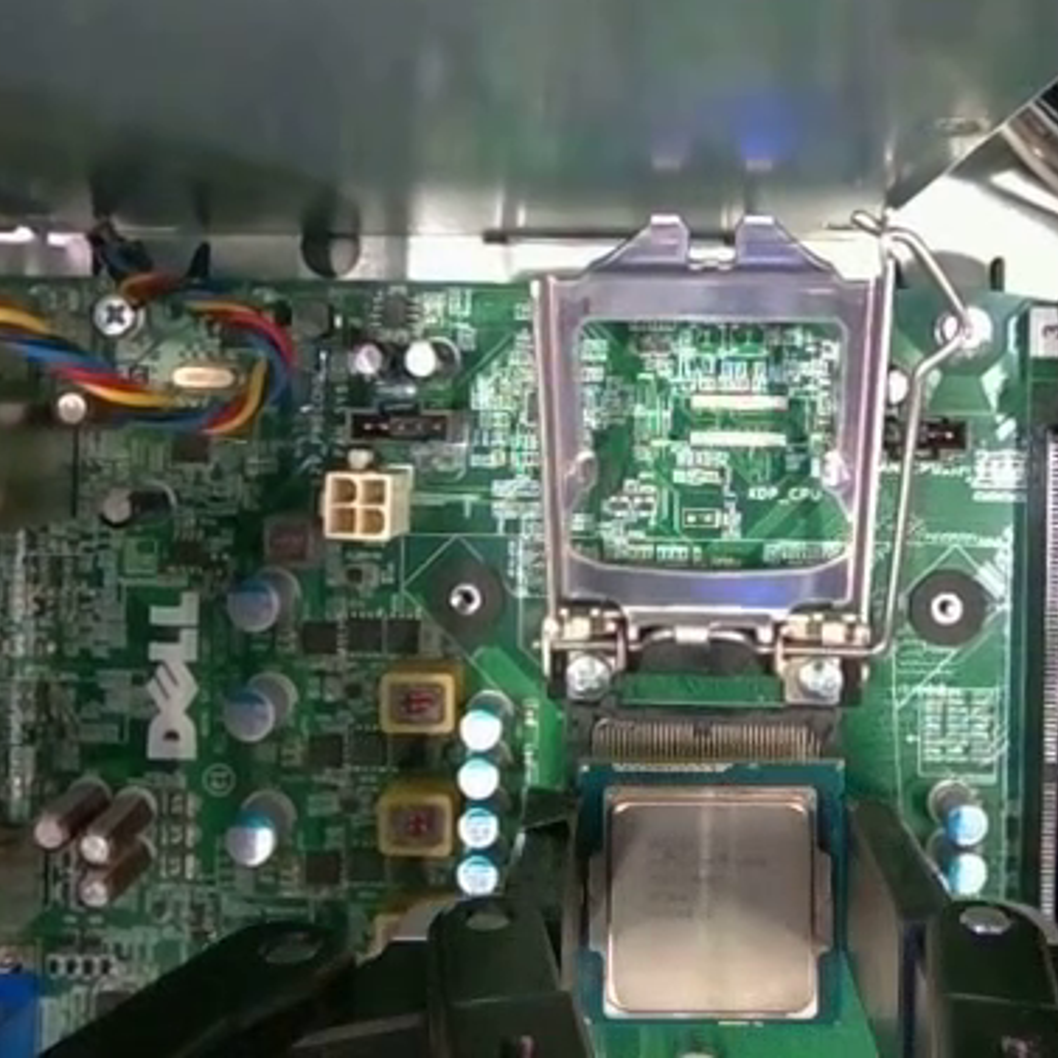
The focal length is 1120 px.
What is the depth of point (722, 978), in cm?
14.9
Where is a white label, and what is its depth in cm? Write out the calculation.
Position in the image: (175, 686)
Edge pixels: (172, 604), (172, 759)
Span in pixels = 759 − 604 = 155 px
Real span ≈ 2.5 cm
Depth = focal length × real span ÷ span in pixels = 1120 × 2.5 ÷ 155 = 18.1 cm
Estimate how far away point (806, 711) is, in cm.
17.3
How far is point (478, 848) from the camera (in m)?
0.168
